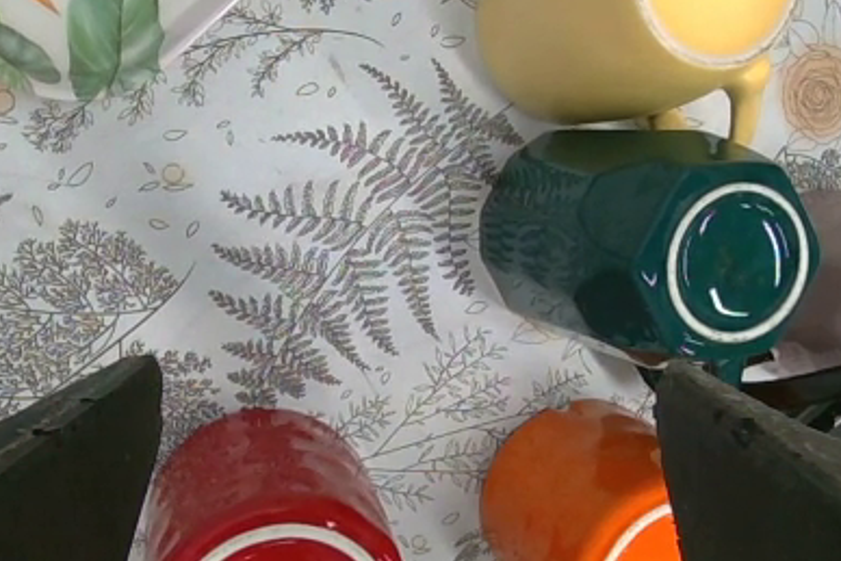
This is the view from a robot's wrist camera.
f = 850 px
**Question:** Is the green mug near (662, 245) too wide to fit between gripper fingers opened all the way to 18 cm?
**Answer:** no

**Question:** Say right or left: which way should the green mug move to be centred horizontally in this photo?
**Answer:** left

